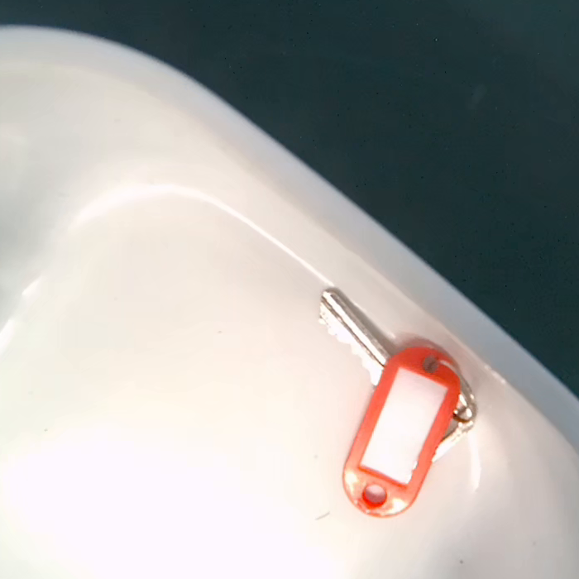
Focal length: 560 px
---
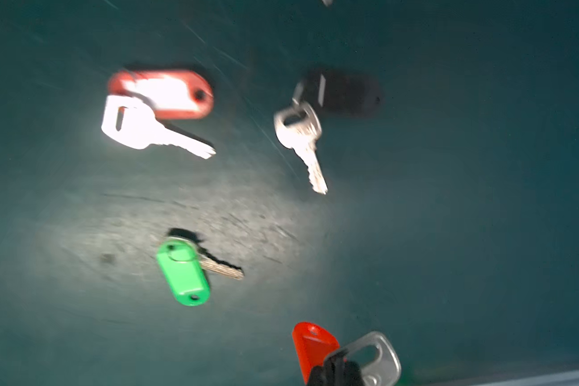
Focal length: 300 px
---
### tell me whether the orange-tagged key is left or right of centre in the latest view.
Left

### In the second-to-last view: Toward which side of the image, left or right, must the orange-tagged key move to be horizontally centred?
Left

